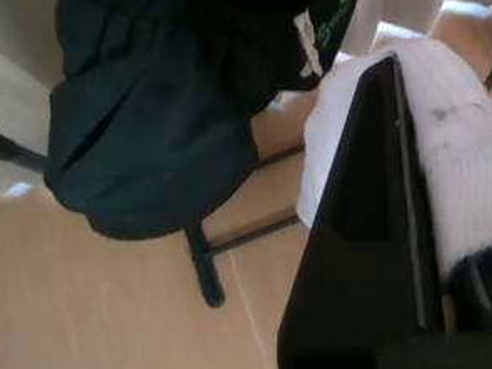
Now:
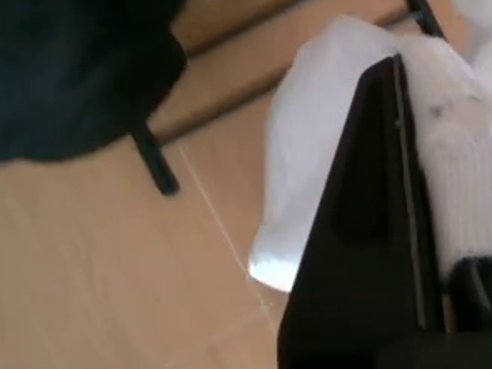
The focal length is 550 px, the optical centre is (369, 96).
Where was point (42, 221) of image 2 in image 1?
[87, 318]
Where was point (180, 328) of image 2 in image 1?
out of view
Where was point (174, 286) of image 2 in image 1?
out of view
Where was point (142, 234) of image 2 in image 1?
[182, 343]
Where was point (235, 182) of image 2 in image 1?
[282, 296]
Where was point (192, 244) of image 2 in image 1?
[230, 359]
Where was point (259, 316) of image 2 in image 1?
out of view
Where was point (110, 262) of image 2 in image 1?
out of view
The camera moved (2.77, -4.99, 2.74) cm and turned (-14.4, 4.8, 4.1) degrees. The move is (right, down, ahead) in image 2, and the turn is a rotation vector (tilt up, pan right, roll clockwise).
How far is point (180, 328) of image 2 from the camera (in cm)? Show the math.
Match in image 1: out of view, so can't triangulate
Depth ≈ 126.7 cm
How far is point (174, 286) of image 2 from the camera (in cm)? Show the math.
Match in image 1: out of view, so can't triangulate
Depth ≈ 127.9 cm
